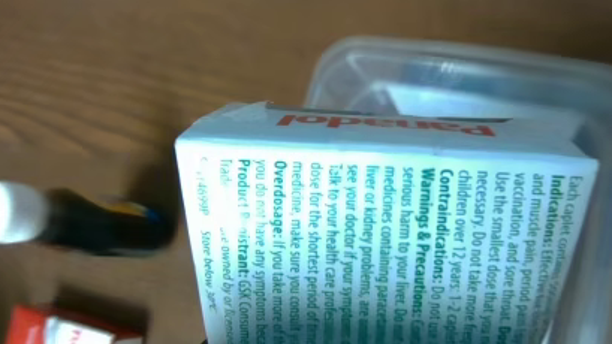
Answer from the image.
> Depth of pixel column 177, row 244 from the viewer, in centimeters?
The depth is 34.2 centimeters.
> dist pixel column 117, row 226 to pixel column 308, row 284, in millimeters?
~261 millimeters
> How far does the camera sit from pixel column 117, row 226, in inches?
It's roughly 11.9 inches from the lens.
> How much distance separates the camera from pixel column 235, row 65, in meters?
Close to 0.352 meters.
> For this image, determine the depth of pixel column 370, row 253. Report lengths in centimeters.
Close to 6.3 centimeters.
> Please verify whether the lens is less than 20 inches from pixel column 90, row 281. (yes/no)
Yes
